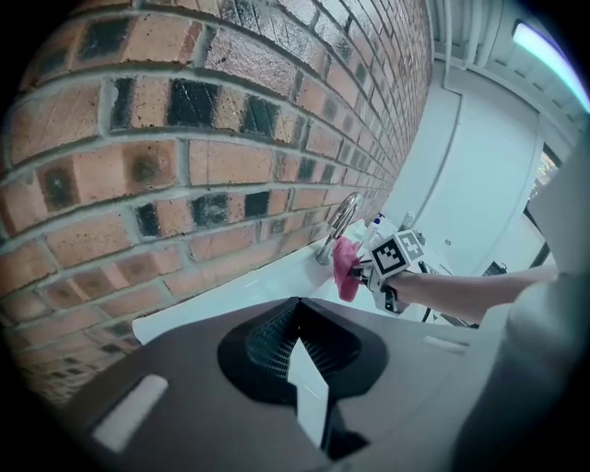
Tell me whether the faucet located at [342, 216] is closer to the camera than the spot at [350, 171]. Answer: yes
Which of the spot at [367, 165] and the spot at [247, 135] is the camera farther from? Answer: the spot at [367, 165]
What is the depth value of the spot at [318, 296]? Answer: 36.2cm
